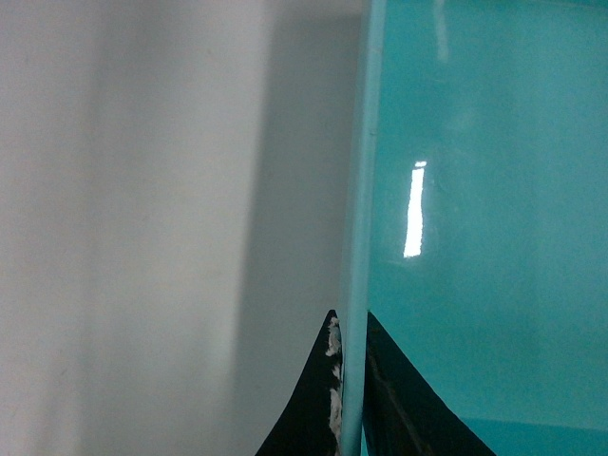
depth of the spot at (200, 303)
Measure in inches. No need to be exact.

7

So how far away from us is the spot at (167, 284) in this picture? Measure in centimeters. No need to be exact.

19

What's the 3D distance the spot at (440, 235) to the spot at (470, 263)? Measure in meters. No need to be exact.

0.02

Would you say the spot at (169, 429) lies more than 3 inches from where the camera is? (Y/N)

Y.

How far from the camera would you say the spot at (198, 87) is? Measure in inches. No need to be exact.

8

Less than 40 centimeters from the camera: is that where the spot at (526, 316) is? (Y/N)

Y.

